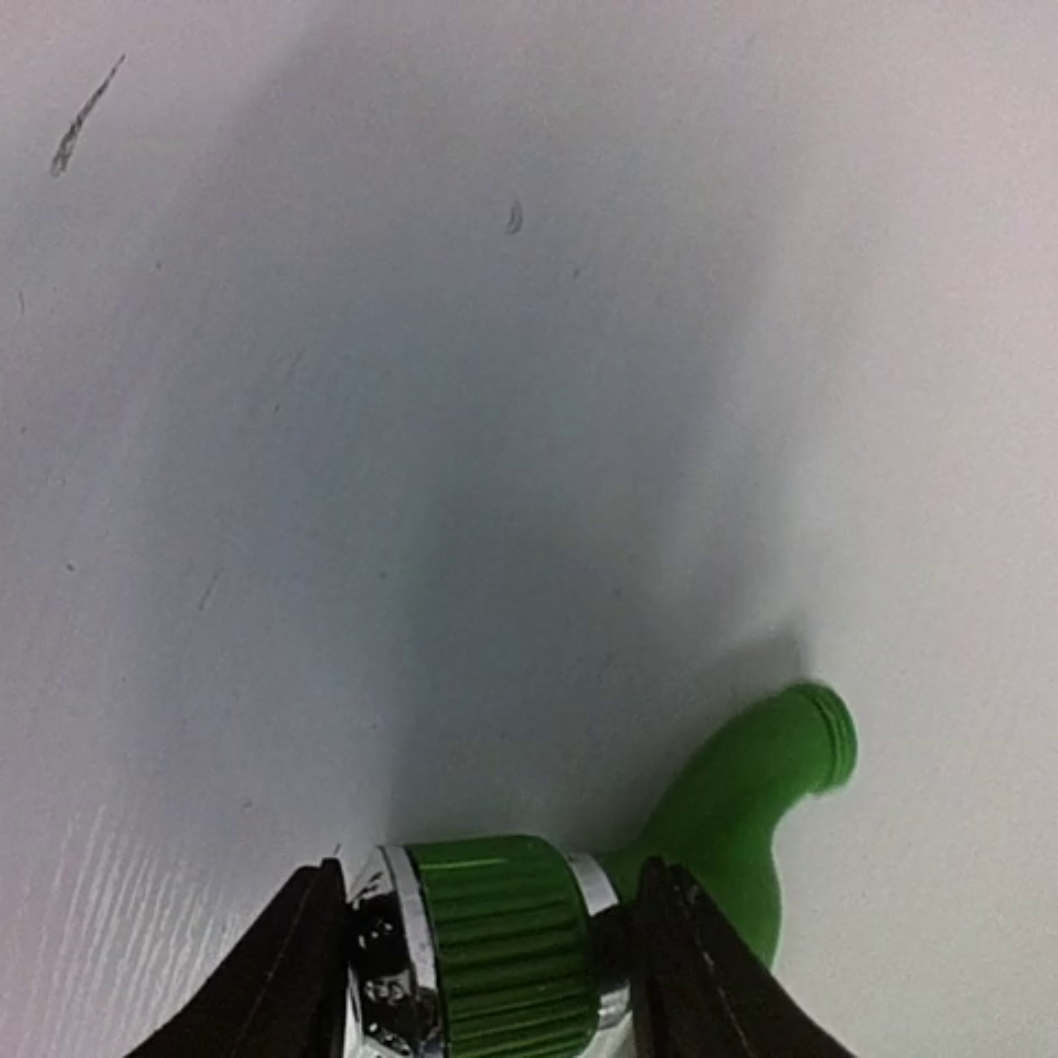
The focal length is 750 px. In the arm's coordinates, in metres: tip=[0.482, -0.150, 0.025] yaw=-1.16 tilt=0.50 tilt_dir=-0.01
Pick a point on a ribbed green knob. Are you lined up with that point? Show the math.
Ribbed green knob: pixel (505, 904)
Where the gripper would land: (501, 895)
Offset right in the picture ≈ -0.002 m
Offset up in the picture ≈ 0.004 m
Picture right, in the arm's axes = (cos(yaw), sin(yaw)) = (cos(-1.16), sin(-1.16)) = (0.399, -0.917)
Picture up, in the arm's axes = (-sin(yaw), cos(yaw)) = (0.917, 0.399)
Move = offset right × picture right + offset up × picture up = -0.002 × (0.399, -0.917) + 0.004 × (0.917, 0.399) = (0.003, 0.003) m
New position = tip + move = (0.482, -0.150) + (0.003, 0.003) = (0.485, -0.147) m
Distance to move = √(0.003² + 0.003²) = 0.004 m
Lined up (within 0.02 m)? 0.004 < 0.02, so yes
